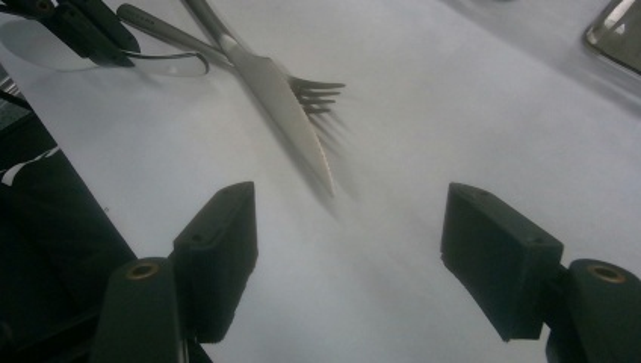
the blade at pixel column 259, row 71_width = 0.017 metres
